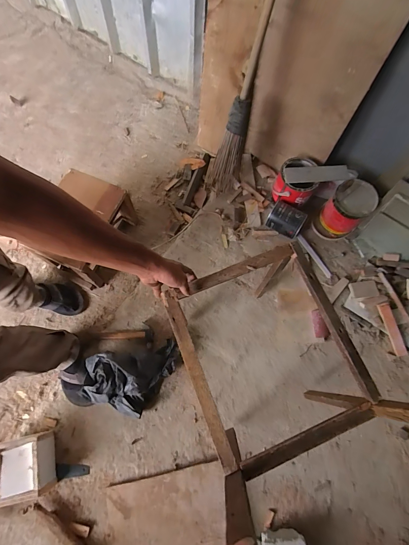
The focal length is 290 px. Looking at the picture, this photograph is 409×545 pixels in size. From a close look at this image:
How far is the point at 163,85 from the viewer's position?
145.8cm

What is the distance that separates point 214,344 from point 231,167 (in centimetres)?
65.5

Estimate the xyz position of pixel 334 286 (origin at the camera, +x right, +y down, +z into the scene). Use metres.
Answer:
(0.497, 0.055, 1.095)

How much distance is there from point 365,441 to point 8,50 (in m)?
2.313

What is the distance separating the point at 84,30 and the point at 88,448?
6.257 feet

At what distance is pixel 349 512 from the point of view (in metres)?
0.863

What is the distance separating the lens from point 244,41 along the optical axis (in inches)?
35.59

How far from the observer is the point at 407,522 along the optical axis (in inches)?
33.98

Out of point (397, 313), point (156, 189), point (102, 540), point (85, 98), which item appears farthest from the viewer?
point (85, 98)

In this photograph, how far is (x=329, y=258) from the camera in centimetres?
114.4

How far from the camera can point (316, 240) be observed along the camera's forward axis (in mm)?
1158

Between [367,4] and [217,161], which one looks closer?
[367,4]

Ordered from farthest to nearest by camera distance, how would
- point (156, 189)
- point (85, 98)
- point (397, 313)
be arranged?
1. point (85, 98)
2. point (156, 189)
3. point (397, 313)

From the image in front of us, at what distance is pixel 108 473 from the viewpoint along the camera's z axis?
0.882 m

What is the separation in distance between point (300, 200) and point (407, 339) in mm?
636

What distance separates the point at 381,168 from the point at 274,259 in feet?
2.450

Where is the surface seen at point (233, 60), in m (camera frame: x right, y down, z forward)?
(0.094, -0.694, 0.967)

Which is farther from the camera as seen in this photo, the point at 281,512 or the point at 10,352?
the point at 281,512

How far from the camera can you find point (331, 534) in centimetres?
83.5

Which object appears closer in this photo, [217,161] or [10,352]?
[10,352]

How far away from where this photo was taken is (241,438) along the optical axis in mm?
922

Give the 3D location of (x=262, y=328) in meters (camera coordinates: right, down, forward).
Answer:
(0.209, 0.204, 1.031)

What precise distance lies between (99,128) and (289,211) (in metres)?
0.953
